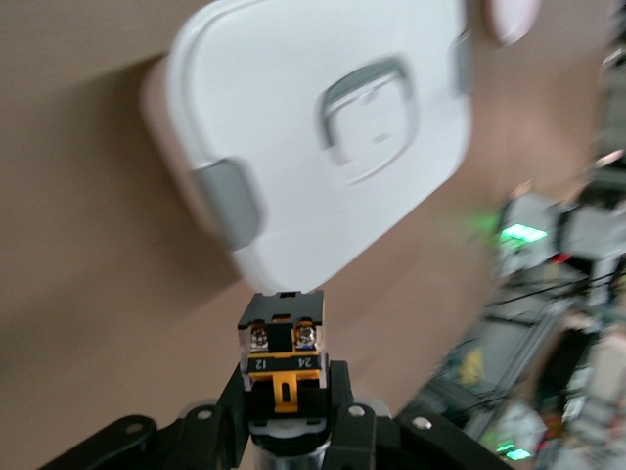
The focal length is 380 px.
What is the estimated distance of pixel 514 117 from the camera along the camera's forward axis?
891mm

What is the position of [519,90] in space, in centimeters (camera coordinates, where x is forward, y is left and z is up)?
(87.3, -47.4, 34.5)

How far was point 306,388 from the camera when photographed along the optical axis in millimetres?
128

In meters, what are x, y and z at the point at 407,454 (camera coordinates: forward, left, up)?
(0.104, -0.025, -0.059)

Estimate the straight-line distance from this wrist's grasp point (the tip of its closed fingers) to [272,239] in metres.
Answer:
0.156

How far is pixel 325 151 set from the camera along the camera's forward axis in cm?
31.4

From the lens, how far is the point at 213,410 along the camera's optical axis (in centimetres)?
11.9

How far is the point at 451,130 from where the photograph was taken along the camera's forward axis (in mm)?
430

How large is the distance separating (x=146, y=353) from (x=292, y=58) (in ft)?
1.119

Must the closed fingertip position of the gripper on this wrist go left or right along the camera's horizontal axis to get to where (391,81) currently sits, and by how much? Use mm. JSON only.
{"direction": "right", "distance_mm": 79}

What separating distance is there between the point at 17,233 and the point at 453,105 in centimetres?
44.0

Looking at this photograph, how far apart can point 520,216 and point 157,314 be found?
2.898ft

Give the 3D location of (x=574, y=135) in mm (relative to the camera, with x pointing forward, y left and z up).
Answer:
(1225, -844, 338)

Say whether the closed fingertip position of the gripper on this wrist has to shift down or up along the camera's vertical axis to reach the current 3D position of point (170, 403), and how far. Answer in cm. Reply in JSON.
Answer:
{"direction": "down", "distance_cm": 13.6}

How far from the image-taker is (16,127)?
0.976 feet

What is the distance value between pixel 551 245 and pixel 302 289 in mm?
826

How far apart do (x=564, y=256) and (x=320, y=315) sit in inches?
38.91

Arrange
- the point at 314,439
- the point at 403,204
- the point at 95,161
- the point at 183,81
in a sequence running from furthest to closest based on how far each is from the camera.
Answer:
the point at 403,204
the point at 95,161
the point at 183,81
the point at 314,439

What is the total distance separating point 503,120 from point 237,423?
916 millimetres

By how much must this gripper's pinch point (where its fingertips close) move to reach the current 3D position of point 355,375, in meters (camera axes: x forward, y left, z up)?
(0.538, -0.084, -0.190)

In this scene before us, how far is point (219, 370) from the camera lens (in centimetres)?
48.9

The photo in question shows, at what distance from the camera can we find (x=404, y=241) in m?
0.703

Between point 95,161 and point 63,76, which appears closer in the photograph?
point 63,76

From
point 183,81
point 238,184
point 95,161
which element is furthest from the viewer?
point 95,161

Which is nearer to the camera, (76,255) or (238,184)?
(238,184)

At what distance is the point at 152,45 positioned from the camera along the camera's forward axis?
0.347 meters

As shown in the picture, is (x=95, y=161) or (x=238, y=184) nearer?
(x=238, y=184)
